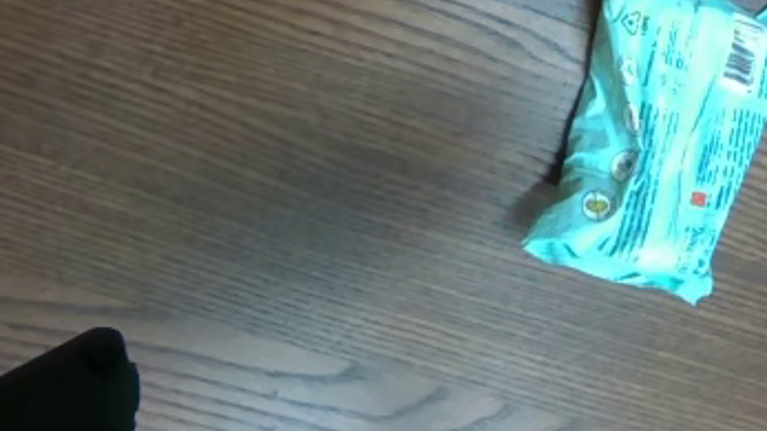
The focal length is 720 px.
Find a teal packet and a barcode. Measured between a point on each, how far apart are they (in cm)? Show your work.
Teal packet: pixel (690, 54), depth ≈ 26.9 cm
Barcode: pixel (748, 32), depth ≈ 27.3 cm
Gap in the image plane ≈ 2.5 cm
Depth gap = 27.3 − 26.9 = 0.4 cm
Total distance = √(gap in the image plane² + depth gap²) = √(2.5² + 0.4²) = 2.5 cm
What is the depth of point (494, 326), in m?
0.306
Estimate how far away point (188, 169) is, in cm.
28.6
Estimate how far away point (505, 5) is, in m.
0.286
